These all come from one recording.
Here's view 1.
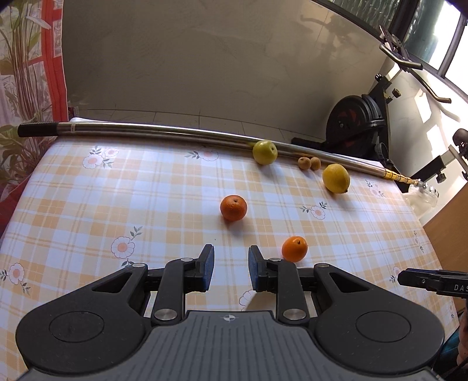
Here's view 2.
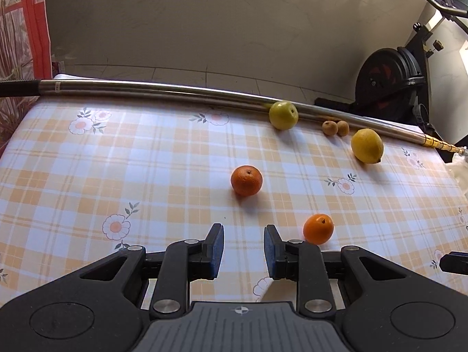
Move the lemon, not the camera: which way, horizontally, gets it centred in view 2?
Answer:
left
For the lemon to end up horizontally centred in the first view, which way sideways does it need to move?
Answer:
left
